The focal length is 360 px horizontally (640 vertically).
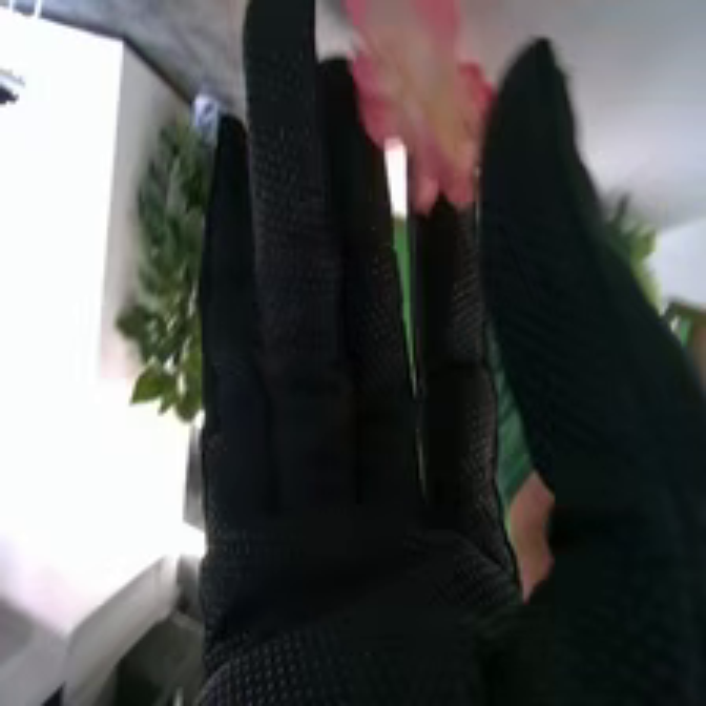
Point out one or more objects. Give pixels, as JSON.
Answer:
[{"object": "pink flower", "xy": [414, 86]}]

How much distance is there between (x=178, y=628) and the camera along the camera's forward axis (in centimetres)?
277.2

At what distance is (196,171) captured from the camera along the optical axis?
2.355 meters

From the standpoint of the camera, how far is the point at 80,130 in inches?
85.07

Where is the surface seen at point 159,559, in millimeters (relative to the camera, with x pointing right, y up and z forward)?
(-1552, -924, 2783)

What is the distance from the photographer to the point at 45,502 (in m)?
2.211

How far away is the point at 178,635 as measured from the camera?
8.919 feet

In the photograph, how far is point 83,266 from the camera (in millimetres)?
2180

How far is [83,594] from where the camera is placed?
89.15 inches

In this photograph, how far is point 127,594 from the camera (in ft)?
8.286

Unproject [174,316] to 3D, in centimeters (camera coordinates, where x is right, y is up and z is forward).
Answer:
(-123.4, 13.0, 241.1)
